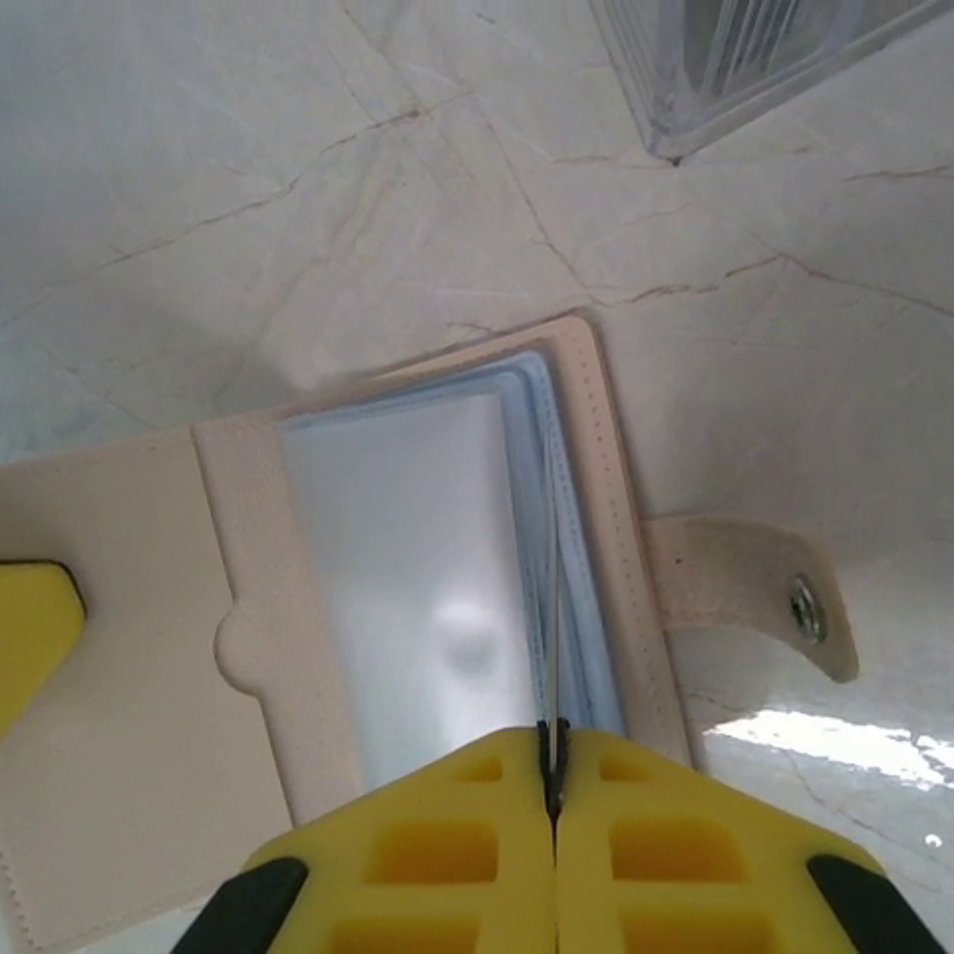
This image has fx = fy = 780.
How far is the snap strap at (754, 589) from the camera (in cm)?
14.1
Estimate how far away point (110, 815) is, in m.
0.16
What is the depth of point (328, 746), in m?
0.18
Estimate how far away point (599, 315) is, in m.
0.15
